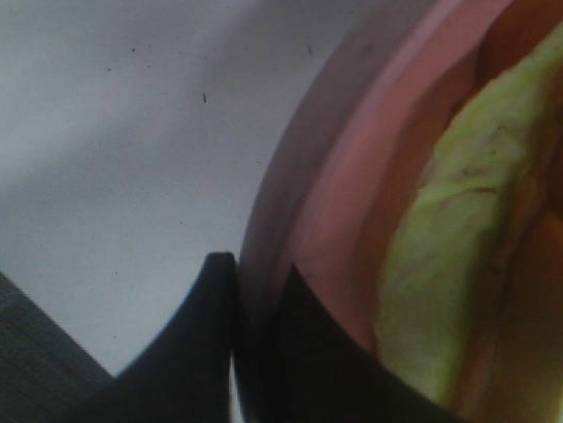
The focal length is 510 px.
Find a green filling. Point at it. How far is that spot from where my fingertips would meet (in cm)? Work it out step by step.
Where the fingertips would meet: pixel (243, 290), depth ≈ 12.0 cm
Green filling: pixel (453, 224), depth ≈ 12.0 cm
Ahead = object depth - fingertip depth = 12.0 - 12.0 = 0.0 cm
Right of the fingertips ≈ 4.8 cm
Down from the fingertips ≈ -1.5 cm
Total distance = √(ahead² + right² + down²) = √(0.0² + 4.8² + (-1.5)²) = 5.0 cm
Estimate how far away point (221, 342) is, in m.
0.081
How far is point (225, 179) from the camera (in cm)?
24.1
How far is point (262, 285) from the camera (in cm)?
9.8
